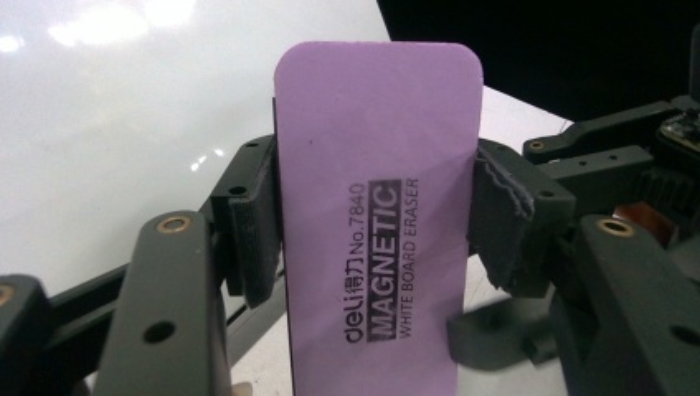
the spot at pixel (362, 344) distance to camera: 10.5 cm
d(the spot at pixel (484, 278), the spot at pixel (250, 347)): 15.1 cm
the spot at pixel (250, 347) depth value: 18.2 cm
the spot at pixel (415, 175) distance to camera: 10.1 cm
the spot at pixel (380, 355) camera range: 10.6 cm
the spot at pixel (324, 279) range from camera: 10.2 cm
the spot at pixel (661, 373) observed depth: 4.6 cm
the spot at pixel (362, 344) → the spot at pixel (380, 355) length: 0.7 cm
